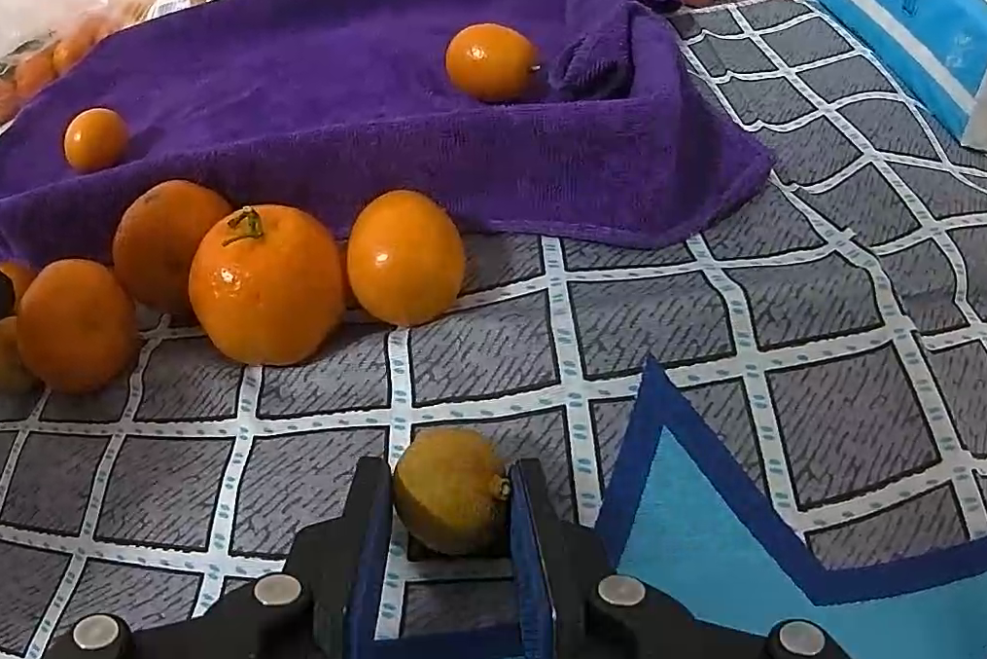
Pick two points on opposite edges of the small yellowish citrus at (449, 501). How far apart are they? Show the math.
Physical size ≈ 2.6 cm
Opposite edges: (449, 425), (449, 556)
Apparent size = 556 - 425 = 131 px
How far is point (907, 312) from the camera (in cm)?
12.0
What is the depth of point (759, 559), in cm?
10.3
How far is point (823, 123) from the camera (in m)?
0.19
